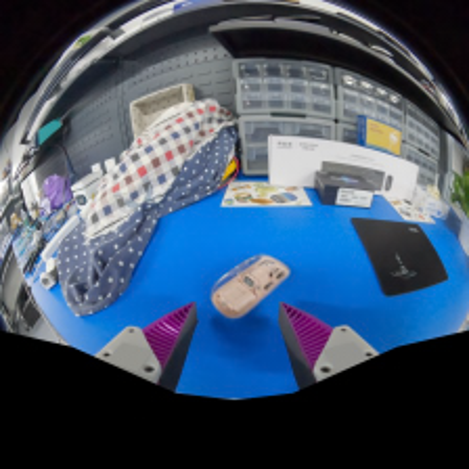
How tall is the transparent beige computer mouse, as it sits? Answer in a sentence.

In this pose, the height of the transparent beige computer mouse is 18 millimetres.

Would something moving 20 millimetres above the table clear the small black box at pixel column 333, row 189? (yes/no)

No

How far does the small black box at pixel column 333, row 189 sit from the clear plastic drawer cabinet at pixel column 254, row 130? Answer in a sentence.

The clear plastic drawer cabinet at pixel column 254, row 130 and the small black box at pixel column 333, row 189 sit about 273 millimetres from each other.

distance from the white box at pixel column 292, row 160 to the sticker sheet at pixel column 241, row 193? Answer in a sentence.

The distance from the white box at pixel column 292, row 160 to the sticker sheet at pixel column 241, row 193 is 161 millimetres.

